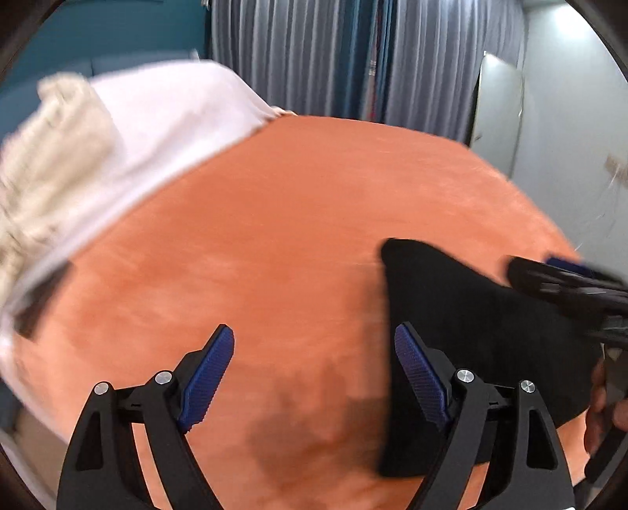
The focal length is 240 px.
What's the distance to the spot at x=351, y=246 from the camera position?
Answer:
Maybe 36.5 centimetres.
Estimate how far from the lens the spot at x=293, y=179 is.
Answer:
About 55.2 centimetres.
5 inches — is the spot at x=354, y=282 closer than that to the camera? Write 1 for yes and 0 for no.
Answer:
0
